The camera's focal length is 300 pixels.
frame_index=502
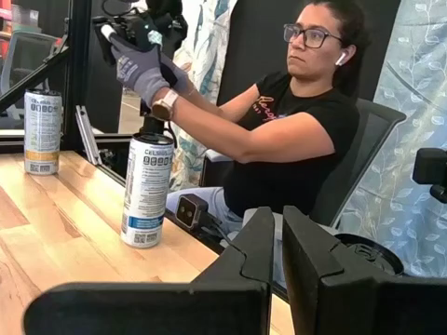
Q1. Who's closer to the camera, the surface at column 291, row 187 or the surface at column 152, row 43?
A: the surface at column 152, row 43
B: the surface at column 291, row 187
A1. A

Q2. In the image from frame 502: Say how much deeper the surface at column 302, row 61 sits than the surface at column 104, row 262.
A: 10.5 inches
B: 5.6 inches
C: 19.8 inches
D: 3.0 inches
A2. A

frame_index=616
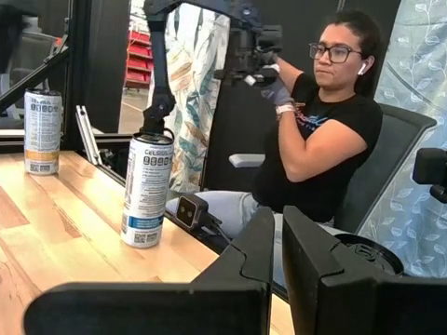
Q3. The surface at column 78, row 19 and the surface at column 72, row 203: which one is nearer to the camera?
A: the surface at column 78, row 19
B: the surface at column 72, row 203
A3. B

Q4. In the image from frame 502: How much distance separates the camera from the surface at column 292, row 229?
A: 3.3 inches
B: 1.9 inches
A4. A

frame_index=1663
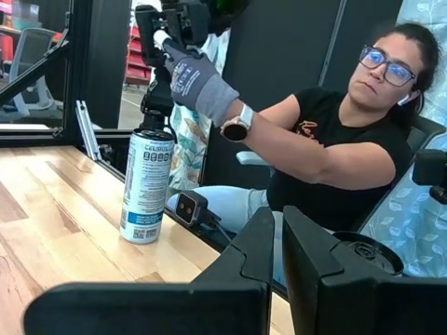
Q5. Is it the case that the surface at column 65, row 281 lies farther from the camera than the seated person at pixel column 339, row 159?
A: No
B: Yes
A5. A

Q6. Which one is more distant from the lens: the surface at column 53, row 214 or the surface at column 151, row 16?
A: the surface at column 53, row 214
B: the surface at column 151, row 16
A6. A

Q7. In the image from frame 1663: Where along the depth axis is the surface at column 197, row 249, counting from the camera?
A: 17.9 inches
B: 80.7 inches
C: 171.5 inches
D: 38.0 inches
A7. A

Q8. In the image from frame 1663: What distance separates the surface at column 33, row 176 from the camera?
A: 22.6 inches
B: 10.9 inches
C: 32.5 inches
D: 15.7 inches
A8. A

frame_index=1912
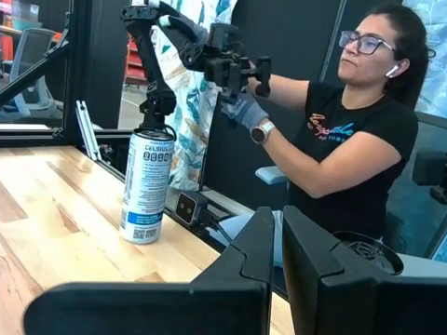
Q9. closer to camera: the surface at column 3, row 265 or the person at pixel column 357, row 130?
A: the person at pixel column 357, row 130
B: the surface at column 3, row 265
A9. B

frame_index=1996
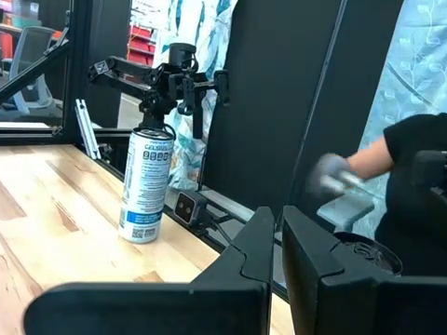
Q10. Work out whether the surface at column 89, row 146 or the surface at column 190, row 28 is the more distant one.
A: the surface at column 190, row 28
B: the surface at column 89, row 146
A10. A

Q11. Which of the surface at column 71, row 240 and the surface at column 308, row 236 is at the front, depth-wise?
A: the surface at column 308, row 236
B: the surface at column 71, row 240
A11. A

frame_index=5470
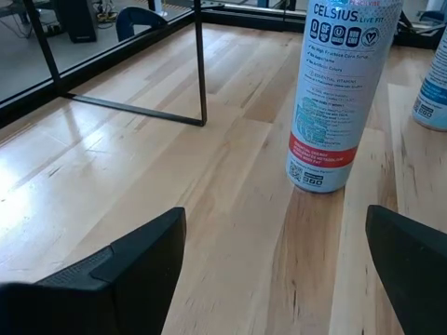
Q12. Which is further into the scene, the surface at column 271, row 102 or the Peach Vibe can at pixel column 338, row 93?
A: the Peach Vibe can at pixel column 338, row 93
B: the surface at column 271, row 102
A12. B

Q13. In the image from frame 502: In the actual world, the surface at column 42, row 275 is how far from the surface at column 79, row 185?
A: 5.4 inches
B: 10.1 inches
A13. B

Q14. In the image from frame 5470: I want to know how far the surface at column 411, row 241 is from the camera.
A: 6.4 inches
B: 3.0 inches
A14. B

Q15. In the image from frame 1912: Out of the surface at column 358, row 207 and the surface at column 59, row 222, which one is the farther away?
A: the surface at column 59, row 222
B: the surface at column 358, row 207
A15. B

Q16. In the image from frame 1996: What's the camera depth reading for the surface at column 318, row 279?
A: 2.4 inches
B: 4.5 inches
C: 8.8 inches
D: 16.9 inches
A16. A

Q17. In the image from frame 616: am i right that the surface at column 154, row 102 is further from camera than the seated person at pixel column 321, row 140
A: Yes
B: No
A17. B

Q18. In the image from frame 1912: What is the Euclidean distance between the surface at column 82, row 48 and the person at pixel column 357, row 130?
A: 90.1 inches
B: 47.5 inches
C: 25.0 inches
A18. C

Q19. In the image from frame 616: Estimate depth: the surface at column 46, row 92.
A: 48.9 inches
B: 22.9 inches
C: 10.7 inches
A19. B

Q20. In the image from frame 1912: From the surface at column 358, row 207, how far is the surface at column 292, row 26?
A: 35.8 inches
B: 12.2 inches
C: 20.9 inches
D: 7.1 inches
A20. A

